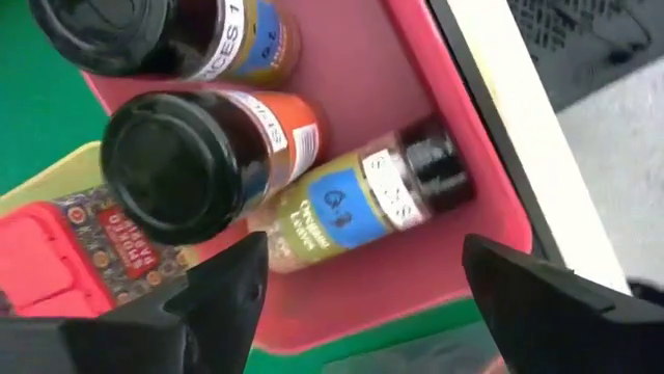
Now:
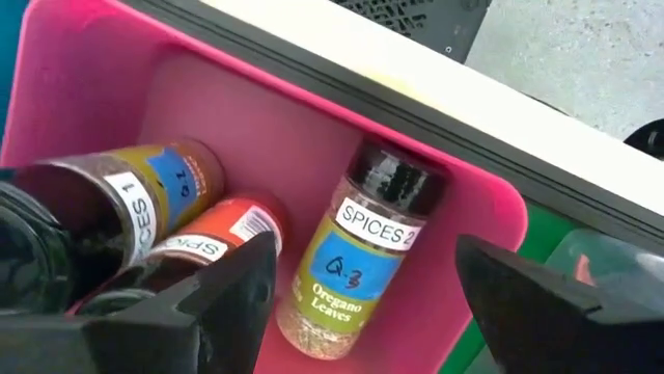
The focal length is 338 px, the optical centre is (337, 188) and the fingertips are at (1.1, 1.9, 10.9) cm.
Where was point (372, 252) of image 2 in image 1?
[372, 209]
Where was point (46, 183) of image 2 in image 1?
out of view
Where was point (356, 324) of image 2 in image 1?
[312, 257]
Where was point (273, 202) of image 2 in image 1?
[325, 123]
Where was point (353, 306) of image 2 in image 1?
[323, 240]
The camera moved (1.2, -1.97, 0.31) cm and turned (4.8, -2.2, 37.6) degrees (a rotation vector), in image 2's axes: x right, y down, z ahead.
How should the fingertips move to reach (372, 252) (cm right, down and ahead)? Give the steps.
Match in image 1: (372, 209)
Lens distortion: small
With the camera's turn undone = (372, 209) rotated by (-4.8, 2.2, -37.6) degrees = (399, 206)
Parallax in y = 206 − 252 = -46 px
Pixels from centre = 206 − 188 = 18 px
Depth = (focal length × move down − pixels from centre × move ahead) ÷ parallax = (338 × (-1.97) − 18 × 0.31) ÷ (-46) = (-665.86 − 5.58) ÷ (-46) = -671.44 ÷ (-46) = 14.6 cm
Right of the camera = (x − centre x) × depth ÷ focal length = (372 − 337) × 14.6 ÷ 338 = 1.5 cm
Down from the camera = (y − centre y) × depth ÷ focal length = (252 − 188) × 14.6 ÷ 338 = 2.8 cm
From the fingertips = (right, down, depth) − fingertips = (1.5, 2.8, 14.6) − (1.1, 1.9, 10.9) = (0.4, 0.9, 3.7) cm
Is that point where the fingertips would close? no
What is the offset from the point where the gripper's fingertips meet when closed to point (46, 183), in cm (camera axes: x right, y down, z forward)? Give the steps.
Match in image 1: out of view, so can't triangulate
Estimated depth ≈ 9.5 cm
Right of the camera ≈ -8.3 cm
Down from the camera ≈ -0.2 cm
From the fingertips = (right, down, depth) − fingertips = (-8.3, -0.2, 9.5) − (1.1, 1.9, 10.9) = (-9.4, -2.1, -1.4) cm
Is that point where the fingertips would close? no
